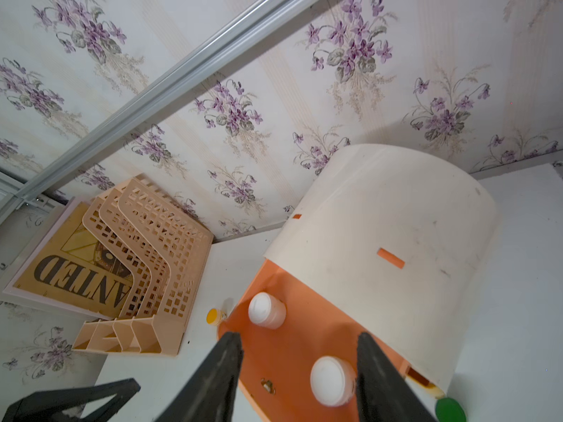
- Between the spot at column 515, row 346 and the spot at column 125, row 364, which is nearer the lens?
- the spot at column 515, row 346
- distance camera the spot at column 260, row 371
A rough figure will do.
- 24cm
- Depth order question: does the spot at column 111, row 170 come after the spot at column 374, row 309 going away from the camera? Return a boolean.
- true
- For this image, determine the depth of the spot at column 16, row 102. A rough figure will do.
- 49cm
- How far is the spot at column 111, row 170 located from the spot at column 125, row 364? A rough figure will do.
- 48cm
